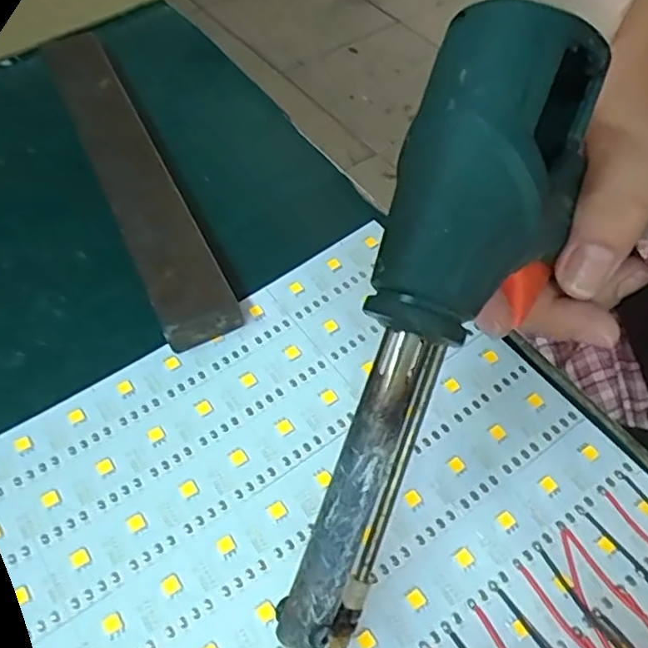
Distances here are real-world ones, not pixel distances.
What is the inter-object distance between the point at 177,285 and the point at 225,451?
0.067 m

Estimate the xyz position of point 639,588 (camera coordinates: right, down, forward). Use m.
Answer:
(0.096, 0.080, 0.190)

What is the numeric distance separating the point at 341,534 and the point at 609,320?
0.390 ft

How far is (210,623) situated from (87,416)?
0.280ft

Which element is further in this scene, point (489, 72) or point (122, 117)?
point (122, 117)

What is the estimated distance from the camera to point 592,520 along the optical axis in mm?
201

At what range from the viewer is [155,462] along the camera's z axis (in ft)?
0.711

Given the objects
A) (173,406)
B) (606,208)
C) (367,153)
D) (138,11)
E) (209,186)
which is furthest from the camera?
(367,153)

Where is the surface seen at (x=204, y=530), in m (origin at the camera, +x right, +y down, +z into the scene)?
(-0.039, 0.067, 0.204)

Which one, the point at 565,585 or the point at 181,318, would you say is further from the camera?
the point at 181,318

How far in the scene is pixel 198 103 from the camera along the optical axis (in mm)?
330

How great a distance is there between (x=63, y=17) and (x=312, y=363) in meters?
0.441

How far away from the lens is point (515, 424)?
8.67 inches

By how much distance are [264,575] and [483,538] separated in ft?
0.231

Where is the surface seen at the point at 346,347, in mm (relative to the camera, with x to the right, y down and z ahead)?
(9, 9, 241)

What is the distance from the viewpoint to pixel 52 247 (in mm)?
276

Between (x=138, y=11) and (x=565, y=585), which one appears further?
(x=138, y=11)

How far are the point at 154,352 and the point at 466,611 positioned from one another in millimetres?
142

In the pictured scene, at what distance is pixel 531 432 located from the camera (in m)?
0.218

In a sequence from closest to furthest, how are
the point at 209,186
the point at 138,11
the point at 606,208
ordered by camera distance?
the point at 606,208
the point at 209,186
the point at 138,11

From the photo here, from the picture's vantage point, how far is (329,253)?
26.6 centimetres

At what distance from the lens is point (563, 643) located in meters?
0.183

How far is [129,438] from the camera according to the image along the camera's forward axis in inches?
8.74
